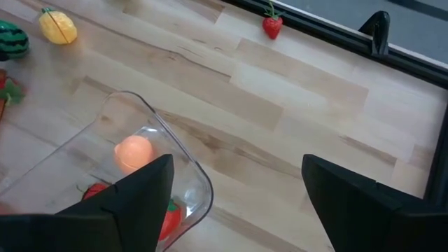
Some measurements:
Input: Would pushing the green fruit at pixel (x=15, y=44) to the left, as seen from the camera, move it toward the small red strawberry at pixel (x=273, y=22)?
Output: no
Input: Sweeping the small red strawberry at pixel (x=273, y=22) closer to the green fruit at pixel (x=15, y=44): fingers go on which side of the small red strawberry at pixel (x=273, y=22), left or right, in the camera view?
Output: right
